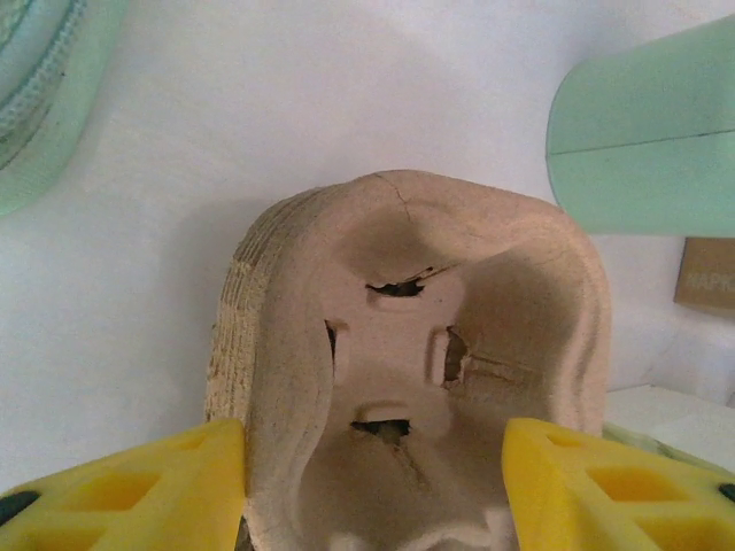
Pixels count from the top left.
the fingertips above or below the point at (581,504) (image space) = above
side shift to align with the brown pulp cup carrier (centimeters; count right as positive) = 1.2
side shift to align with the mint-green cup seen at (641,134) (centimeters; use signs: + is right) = 12.5
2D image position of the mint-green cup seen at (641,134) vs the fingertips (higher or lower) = higher
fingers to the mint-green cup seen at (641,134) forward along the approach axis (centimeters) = 14.8
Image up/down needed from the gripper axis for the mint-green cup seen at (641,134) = up
